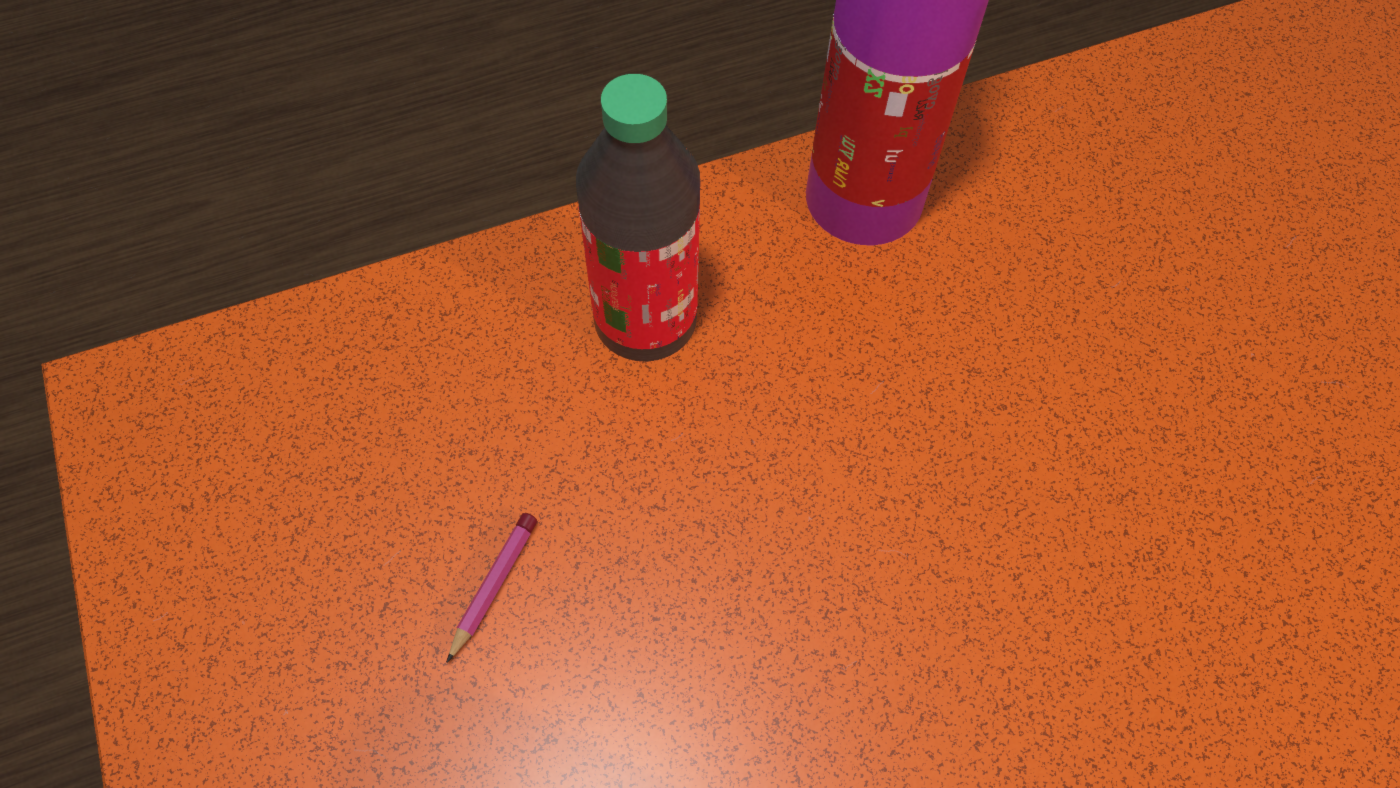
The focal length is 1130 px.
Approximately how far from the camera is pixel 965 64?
1.948 ft

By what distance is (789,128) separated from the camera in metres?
1.694

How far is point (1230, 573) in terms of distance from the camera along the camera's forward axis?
0.617m

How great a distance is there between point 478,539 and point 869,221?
299 mm

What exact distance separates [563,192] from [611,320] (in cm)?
103.3

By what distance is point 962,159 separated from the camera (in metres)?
0.746

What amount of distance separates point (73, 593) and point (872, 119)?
1182 mm

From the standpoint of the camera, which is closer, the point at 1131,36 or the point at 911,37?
the point at 911,37

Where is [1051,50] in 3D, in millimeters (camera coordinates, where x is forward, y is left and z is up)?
(1774, -550, 538)

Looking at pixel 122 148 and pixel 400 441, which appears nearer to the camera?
pixel 400 441

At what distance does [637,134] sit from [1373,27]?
602 mm

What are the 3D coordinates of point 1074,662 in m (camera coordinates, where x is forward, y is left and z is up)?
(0.594, -0.196, -0.141)

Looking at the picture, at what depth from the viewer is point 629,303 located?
615 mm

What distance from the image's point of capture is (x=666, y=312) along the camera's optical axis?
0.629m

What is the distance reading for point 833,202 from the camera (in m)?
0.690

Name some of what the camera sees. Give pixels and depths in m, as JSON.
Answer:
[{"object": "pencil", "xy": [492, 582], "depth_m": 0.599}]

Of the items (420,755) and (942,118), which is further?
(942,118)

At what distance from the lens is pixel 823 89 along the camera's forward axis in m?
0.639
